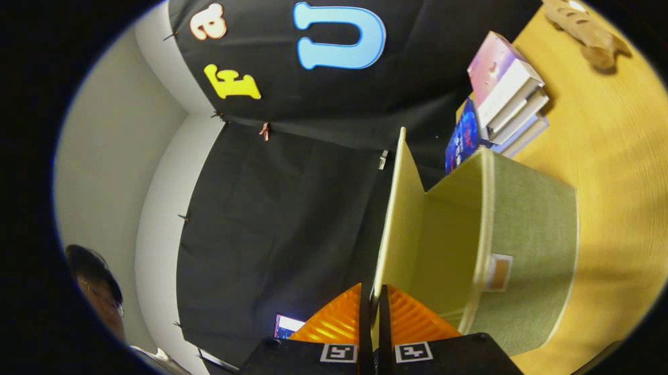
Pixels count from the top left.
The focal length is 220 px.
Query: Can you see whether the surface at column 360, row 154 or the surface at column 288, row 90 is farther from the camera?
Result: surface at column 360, row 154
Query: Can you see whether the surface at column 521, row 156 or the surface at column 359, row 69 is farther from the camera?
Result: surface at column 359, row 69
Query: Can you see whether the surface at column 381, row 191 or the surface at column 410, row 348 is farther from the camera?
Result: surface at column 381, row 191
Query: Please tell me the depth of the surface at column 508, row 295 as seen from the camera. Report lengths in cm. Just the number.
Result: 12.4
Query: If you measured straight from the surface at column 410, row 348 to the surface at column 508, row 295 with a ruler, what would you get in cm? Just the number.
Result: 14.8
